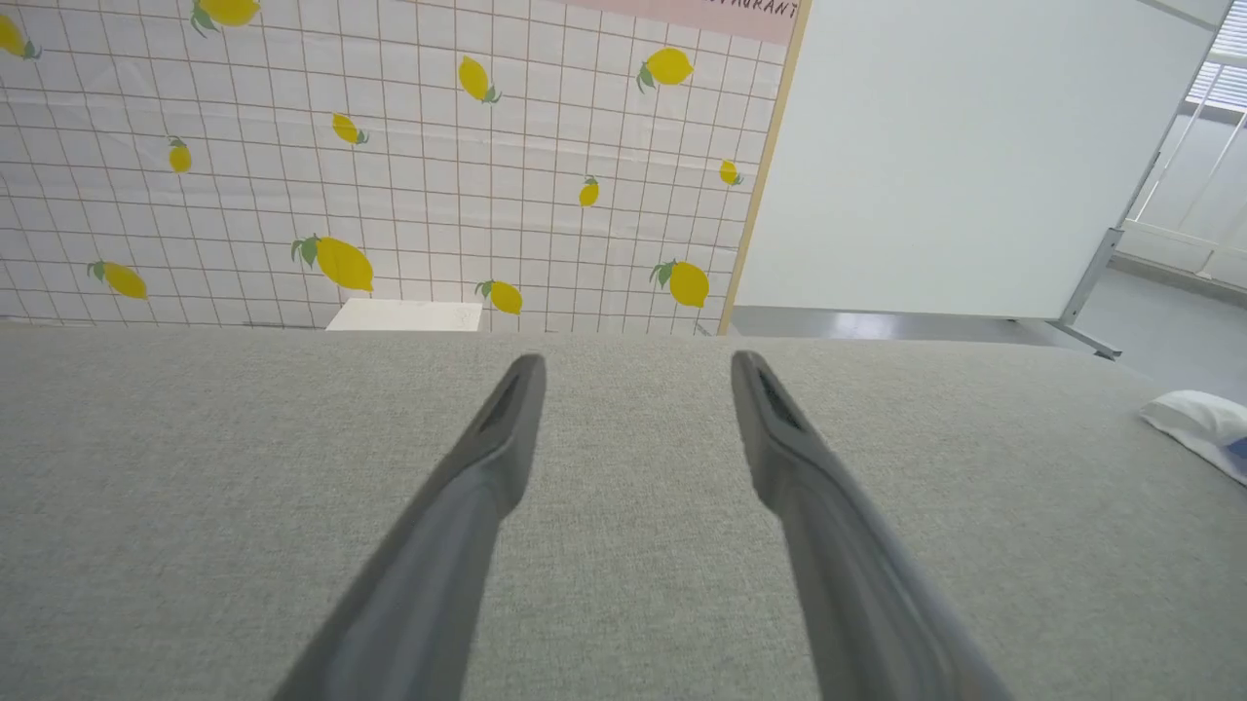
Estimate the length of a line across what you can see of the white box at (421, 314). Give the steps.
True size ≈ 23.2 cm
Edge pixels: (336, 314), (481, 314)
Size in pixels = 481 - 336 = 145 px
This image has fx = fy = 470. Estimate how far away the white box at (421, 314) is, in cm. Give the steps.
Distance = focal length × true size / size in pixels = 470 × 23.2 / 145 = 75.2 cm
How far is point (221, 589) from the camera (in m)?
0.16
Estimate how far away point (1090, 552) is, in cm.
22.0
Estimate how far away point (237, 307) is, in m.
0.79
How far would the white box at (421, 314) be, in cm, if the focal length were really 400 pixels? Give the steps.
Distance = focal length × true size / size in pixels = 400 × 23.2 / 145 = 64.0 cm
